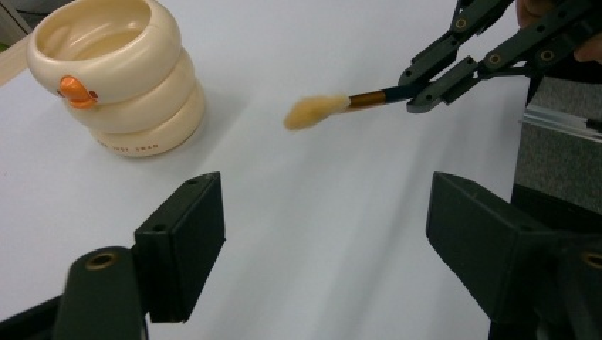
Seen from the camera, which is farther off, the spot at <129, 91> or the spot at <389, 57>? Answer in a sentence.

The spot at <389, 57> is the farther one.

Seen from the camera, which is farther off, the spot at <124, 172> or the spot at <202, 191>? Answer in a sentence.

The spot at <124, 172> is the farther one.

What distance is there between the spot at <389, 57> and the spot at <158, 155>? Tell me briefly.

Straight line: 254 mm.

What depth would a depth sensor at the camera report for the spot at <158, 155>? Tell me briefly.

Close to 269 mm.

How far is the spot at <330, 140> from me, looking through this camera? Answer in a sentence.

The depth is 273 mm.

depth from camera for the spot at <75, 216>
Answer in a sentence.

Its depth is about 239 mm.

